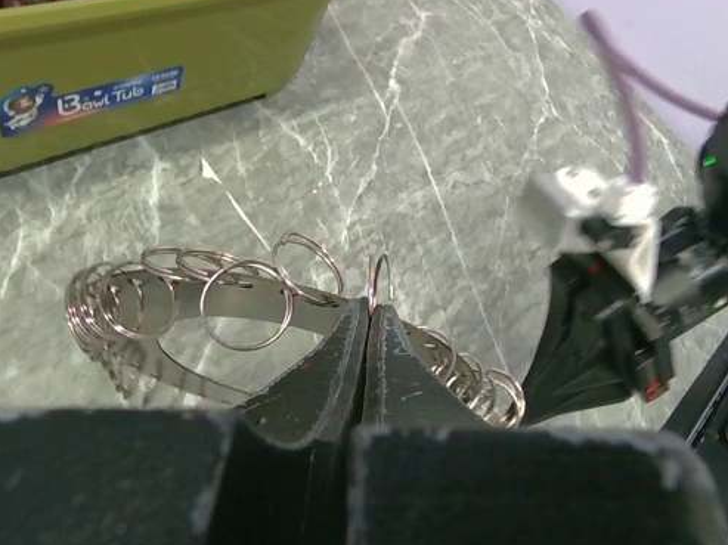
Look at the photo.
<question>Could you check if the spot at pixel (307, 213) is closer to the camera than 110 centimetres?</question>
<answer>Yep.</answer>
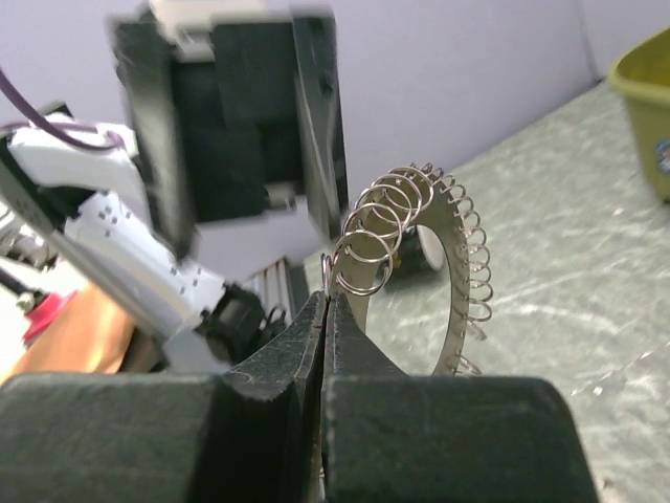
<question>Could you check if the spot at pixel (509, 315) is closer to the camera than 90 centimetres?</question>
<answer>Yep.</answer>
